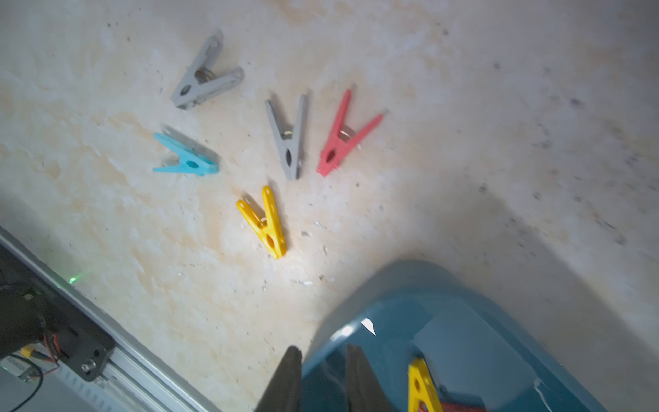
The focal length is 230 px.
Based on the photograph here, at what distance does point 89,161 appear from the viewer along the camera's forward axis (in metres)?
0.223

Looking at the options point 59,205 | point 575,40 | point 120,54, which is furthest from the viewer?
point 59,205

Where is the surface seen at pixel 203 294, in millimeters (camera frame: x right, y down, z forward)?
(-123, 74, 233)

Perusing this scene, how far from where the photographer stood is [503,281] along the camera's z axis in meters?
0.171

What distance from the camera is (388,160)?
0.168 metres

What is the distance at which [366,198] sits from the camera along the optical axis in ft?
0.582

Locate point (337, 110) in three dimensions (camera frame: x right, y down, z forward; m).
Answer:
(0.009, -0.071, 0.167)

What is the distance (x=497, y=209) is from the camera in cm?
16.1

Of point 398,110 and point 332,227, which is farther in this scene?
point 332,227

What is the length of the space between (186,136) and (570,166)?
281 mm

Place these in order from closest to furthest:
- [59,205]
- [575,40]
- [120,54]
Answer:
[575,40]
[120,54]
[59,205]

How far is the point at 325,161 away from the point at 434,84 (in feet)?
0.282

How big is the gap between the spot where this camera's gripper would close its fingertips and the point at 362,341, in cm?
12.0

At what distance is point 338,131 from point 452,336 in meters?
0.173

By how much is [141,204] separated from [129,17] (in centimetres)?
14.4

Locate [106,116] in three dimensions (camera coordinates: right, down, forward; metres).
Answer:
(-0.197, -0.084, 0.208)

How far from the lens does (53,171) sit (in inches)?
9.25

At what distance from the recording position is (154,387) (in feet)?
0.905

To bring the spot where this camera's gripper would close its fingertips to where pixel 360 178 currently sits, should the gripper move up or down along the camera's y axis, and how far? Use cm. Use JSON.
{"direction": "up", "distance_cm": 7.7}

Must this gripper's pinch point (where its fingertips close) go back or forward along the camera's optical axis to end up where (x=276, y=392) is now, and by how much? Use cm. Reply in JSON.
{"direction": "back", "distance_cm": 2.8}

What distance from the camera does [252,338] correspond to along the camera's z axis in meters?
0.233

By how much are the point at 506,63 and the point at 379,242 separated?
13.4 centimetres

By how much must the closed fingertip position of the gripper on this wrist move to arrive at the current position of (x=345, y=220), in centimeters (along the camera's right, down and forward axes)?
(1.5, -4.7, 9.0)

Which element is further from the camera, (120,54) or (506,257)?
(120,54)

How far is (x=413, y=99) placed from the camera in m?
0.156

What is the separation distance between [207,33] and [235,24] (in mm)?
24

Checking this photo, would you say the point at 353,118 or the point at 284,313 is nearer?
the point at 353,118
